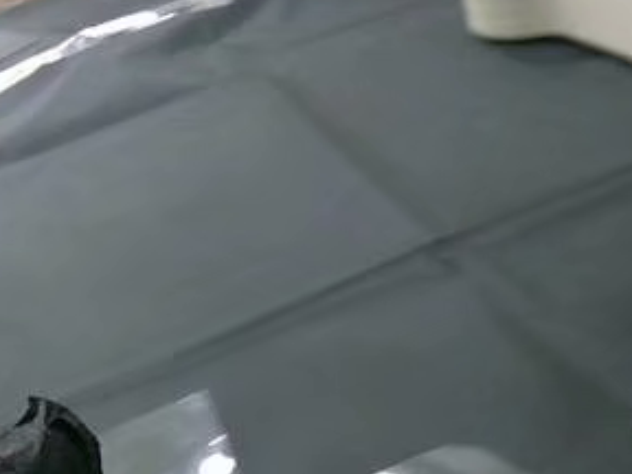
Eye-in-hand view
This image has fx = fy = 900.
**Question:** Depth to the spot at x=516, y=312, please. Round it.
**Answer:** about 0.21 m

**Question:** Of the spot at x=187, y=7 and the spot at x=227, y=80, which has the smaller depth?
**Answer:** the spot at x=227, y=80

**Question:** Is the spot at x=244, y=110 or is the spot at x=91, y=446 the farther one from the camera?
**Answer:** the spot at x=244, y=110

**Question:** Let me know whether the spot at x=264, y=23 is farther from the camera than 0.25 m. Yes or no?
**Answer:** yes

**Question:** Checking: how far is the spot at x=257, y=86 from my camera right now? Round it.
**Answer:** about 0.39 m

